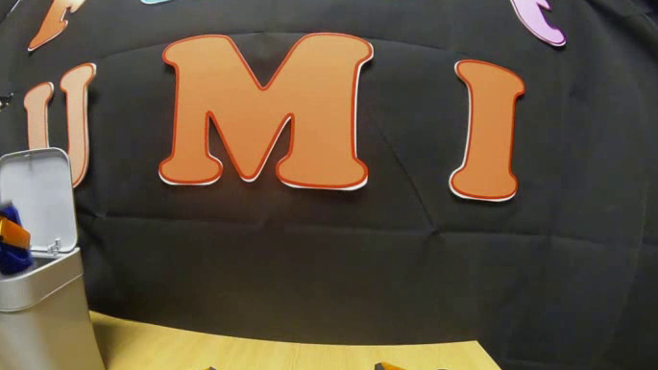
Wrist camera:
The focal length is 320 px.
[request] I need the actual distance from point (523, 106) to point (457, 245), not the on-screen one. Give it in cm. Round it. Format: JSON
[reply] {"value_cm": 35}
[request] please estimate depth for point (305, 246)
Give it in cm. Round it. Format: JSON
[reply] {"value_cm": 51}
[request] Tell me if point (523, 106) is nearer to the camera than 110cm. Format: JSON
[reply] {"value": true}
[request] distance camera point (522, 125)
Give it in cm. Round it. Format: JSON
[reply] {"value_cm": 51}
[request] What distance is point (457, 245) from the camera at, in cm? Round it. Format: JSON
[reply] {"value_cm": 53}
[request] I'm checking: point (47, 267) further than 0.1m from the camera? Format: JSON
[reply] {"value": true}
